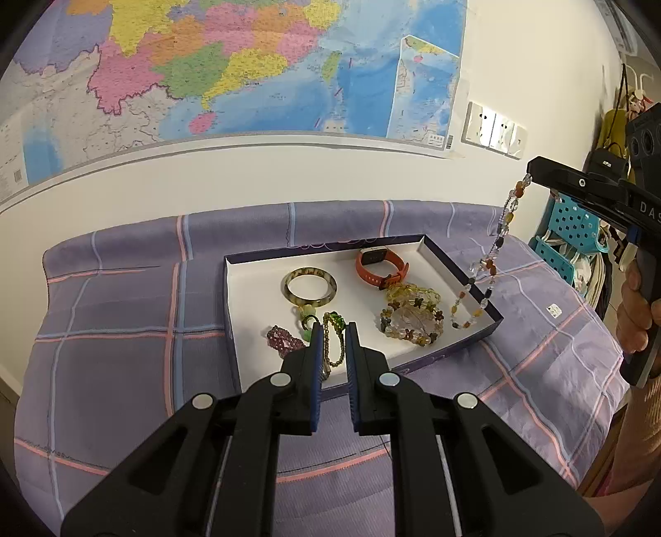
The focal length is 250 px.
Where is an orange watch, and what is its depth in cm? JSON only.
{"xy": [368, 256], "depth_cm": 34.1}
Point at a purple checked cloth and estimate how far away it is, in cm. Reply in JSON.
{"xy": [129, 342], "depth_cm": 19.4}
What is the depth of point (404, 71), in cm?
29.8
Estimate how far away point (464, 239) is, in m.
0.437
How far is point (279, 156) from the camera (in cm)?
33.4
